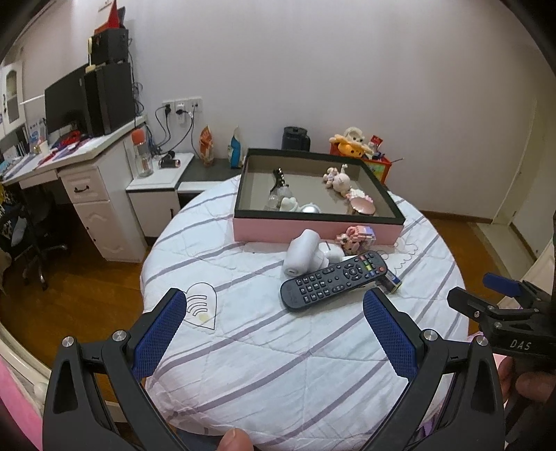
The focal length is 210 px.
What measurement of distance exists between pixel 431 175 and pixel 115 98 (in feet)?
7.26

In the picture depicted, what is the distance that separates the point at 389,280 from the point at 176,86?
131.1 cm

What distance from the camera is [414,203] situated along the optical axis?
157.4 cm

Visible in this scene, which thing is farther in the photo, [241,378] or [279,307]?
[279,307]

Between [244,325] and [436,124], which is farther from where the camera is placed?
[436,124]

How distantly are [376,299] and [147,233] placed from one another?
1.33 meters

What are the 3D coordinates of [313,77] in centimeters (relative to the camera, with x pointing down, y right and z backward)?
(-83.1, 22.5, -95.0)

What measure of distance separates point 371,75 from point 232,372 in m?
1.42

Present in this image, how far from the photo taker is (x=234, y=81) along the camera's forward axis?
952mm

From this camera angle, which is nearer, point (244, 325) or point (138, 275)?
point (244, 325)

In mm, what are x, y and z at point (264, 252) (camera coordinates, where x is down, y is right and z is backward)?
(36, -13, -318)

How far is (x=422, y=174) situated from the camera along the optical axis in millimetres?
1370

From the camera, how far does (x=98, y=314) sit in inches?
32.08

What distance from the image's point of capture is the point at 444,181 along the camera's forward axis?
1401mm

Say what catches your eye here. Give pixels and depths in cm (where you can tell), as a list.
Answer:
- remote control (333, 279): 26.2 cm
- pink tray (314, 225)
- round tabletop (278, 364): 19.8 cm

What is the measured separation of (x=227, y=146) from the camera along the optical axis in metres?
1.21

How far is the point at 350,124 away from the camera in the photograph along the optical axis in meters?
1.14

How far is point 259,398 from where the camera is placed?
0.546ft
